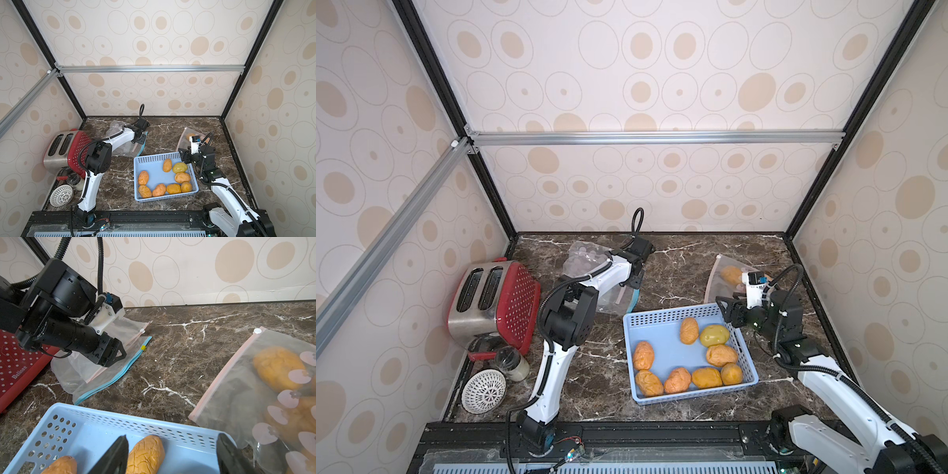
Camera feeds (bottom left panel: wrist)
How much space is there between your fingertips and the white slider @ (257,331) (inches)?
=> 12.4 in
